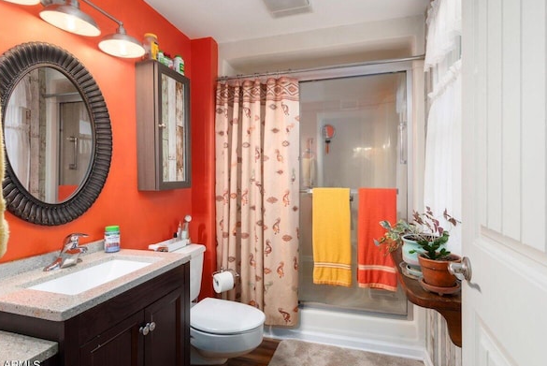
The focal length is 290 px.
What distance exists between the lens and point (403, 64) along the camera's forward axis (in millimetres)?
2129

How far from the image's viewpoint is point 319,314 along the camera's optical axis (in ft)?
7.67

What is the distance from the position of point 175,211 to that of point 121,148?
2.22 feet

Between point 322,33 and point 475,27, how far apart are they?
166cm

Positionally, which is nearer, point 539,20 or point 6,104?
point 539,20

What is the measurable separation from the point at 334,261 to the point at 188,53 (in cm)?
210

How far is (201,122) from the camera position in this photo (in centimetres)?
243

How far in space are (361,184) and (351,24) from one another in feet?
4.07

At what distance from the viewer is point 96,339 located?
1.01 metres

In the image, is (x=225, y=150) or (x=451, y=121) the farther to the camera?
(x=225, y=150)

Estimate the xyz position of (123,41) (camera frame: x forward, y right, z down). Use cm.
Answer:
(150, -78, -74)

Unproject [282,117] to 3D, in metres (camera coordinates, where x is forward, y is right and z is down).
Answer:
(2.33, 0.08, -0.53)

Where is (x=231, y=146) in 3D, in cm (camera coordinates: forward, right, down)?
(247, -36, -31)

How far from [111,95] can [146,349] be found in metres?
1.36

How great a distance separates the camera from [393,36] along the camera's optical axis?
213 cm

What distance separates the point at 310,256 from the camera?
2530mm

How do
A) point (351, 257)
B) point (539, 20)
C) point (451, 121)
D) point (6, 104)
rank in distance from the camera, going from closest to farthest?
1. point (539, 20)
2. point (6, 104)
3. point (451, 121)
4. point (351, 257)

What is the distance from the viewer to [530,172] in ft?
1.80

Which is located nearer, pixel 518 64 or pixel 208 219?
pixel 518 64

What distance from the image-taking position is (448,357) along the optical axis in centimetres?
155

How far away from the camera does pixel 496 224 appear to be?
2.28 feet

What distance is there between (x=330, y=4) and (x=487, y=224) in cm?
179

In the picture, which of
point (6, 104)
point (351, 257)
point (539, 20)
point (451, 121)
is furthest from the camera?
point (351, 257)
